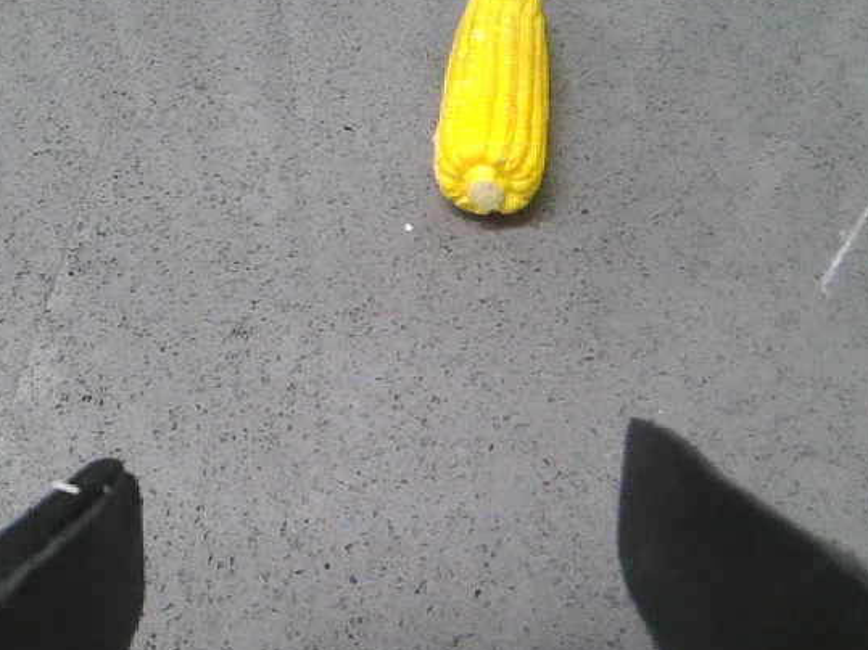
How far in the gripper's pointing direction does the corn lie beyond the fingertips?
A. 245 mm
B. 158 mm
C. 380 mm
D. 102 mm
A

Vertical offset of the corn w.r.t. gripper axis, tool frame. I need it in mm.
16 mm up

The corn left of the gripper?
A. No
B. Yes
A

